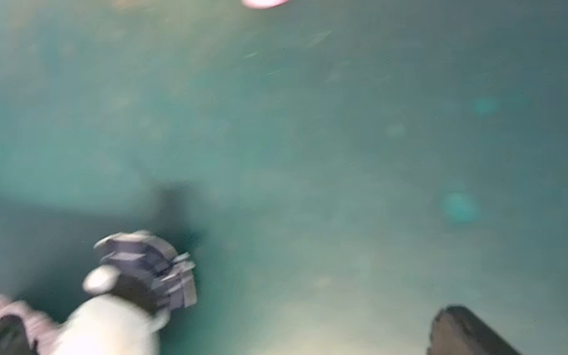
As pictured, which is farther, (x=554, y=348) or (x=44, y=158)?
(x=44, y=158)

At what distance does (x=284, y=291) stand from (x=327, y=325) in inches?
1.11

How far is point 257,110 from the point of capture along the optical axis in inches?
10.50

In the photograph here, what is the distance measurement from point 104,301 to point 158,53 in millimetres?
165

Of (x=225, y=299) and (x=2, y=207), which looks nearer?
(x=225, y=299)

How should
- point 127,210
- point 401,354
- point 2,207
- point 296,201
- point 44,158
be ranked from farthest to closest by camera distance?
point 2,207 > point 44,158 > point 127,210 > point 296,201 > point 401,354

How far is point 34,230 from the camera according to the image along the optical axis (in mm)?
362

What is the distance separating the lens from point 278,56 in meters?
0.261

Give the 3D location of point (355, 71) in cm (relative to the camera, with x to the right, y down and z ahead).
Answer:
(3.9, -5.7, 24.0)

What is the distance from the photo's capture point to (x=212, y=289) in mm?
280

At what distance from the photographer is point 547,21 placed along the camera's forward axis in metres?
0.203

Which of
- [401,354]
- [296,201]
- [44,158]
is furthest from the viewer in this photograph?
[44,158]

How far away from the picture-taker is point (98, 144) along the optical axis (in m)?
0.329

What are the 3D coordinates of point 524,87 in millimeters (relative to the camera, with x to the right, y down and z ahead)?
(108, -40, 208)

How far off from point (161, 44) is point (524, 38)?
0.747 ft

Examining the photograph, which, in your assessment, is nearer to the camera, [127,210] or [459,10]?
[459,10]

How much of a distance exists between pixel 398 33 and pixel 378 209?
3.46 inches

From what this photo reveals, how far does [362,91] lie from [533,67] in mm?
77

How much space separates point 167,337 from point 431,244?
0.179m

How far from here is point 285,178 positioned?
25.8 cm

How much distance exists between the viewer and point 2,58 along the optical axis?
1.317 ft

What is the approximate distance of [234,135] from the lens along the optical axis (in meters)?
0.274

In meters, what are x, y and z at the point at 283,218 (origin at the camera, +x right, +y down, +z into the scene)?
(-0.002, 0.021, 0.259)
